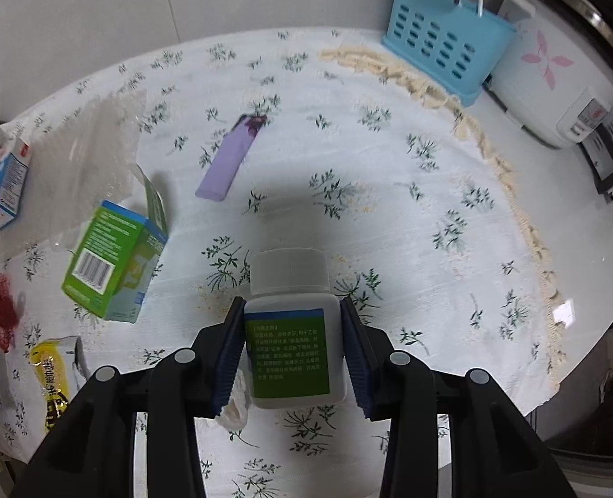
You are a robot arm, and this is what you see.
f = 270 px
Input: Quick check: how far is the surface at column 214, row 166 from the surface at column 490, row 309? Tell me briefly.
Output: Around 27.2 centimetres, point to point.
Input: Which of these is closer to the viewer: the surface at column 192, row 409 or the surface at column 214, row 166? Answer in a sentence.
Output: The nearer one is the surface at column 192, row 409.
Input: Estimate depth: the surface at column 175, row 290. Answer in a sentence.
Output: It's about 18.6 centimetres away.
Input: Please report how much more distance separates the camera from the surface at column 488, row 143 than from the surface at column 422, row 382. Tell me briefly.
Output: Approximately 18.0 centimetres.
